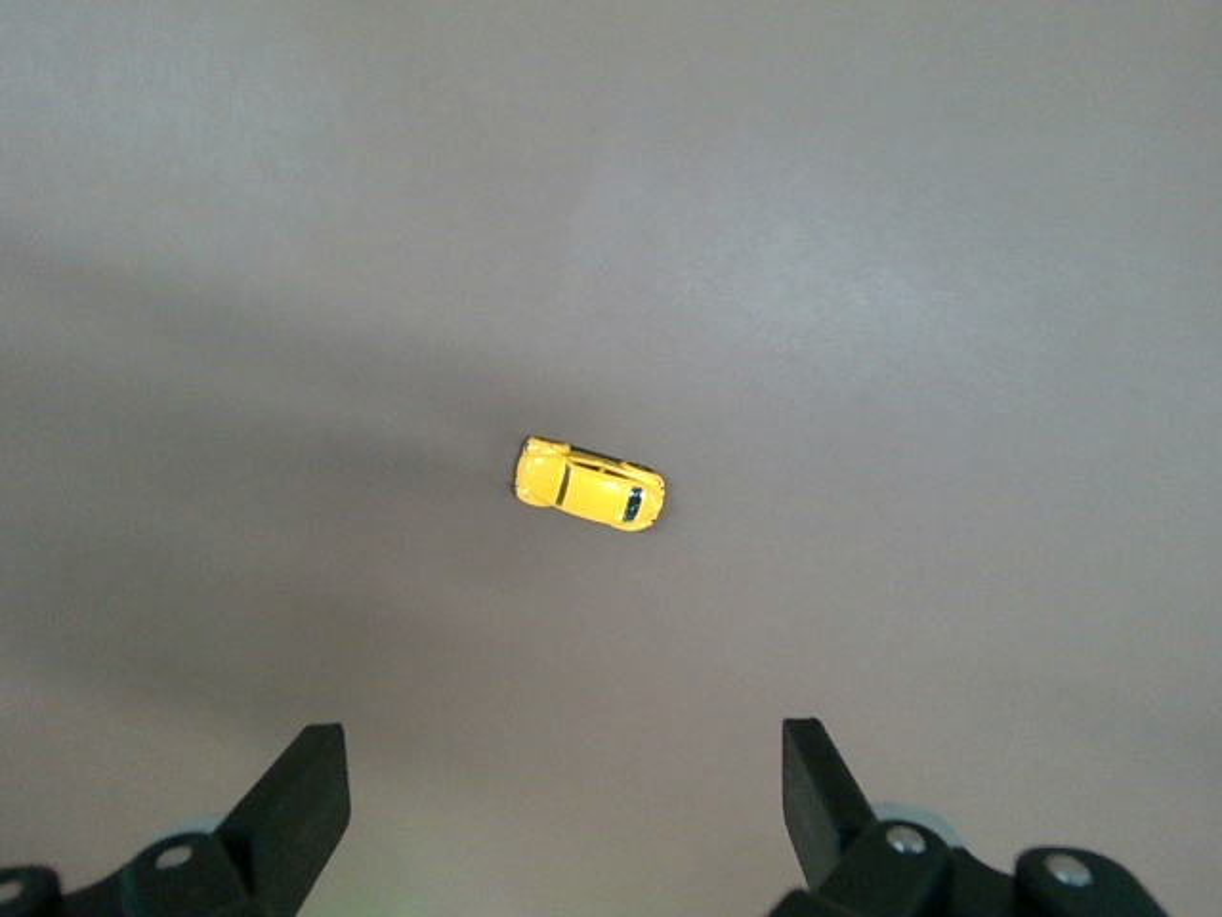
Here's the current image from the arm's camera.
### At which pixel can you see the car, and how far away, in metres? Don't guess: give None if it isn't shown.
(x=592, y=486), 0.493 m

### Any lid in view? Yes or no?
No.

